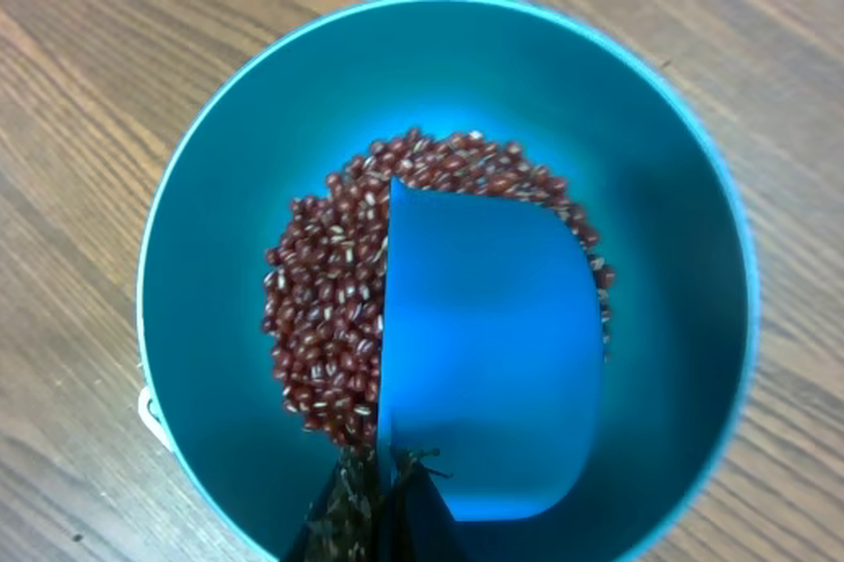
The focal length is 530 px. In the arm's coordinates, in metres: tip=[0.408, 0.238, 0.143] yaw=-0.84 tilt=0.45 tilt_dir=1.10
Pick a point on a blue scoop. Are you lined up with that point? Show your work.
Blue scoop: pixel (496, 359)
Going straight down, the gripper lands at: (450, 361)
Error right in the picture ~ 0.018 m
Error up in the picture ~ 0.022 m
Picture right, in the arm's axes = (cos(yaw), sin(yaw)) = (cos(-0.84), sin(-0.84)) = (0.667, -0.745)
Picture up, in the arm's axes = (-sin(yaw), cos(yaw)) = (0.745, 0.667)
Move = error right * picture right + error up * picture up = 0.018 * (0.667, -0.745) + 0.022 * (0.745, 0.667) = (0.028, 0.001) m
Target = tip + move = (0.408, 0.238) + (0.028, 0.001) = (0.436, 0.239) m
Distance to move = sqrt(0.028**2 + 0.001**2) = 0.028 m
Lined up (within 0.02 m)? 0.028 >= 0.02, so no
